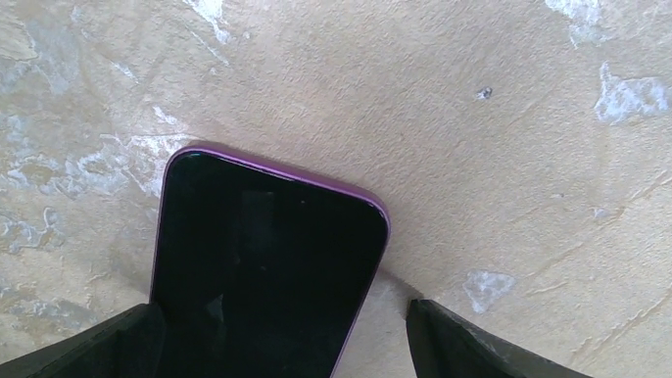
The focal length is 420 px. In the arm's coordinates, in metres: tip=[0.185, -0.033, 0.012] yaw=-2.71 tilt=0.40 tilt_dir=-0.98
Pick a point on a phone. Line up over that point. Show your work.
Phone: at (275, 234)
Going straight down, the gripper lands at: (287, 310)
Offset right in the picture ≈ -0.002 m
Offset up in the picture ≈ 0.031 m
Picture right, in the arm's axes = (cos(yaw), sin(yaw)) = (cos(-2.71), sin(-2.71)) = (-0.908, -0.418)
Picture up, in the arm's axes = (-sin(yaw), cos(yaw)) = (0.418, -0.908)
Move = offset right · picture right + offset up · picture up = -0.002 · (-0.908, -0.418) + 0.031 · (0.418, -0.908) = (0.015, -0.027) m
Target = tip + move = (0.185, -0.033) + (0.015, -0.027) = (0.200, -0.060) m
Length of the move = √(0.015² + (-0.027)²) = 0.031 m
Lined up already (within 0.02 m)? 0.031 ≥ 0.02, so no
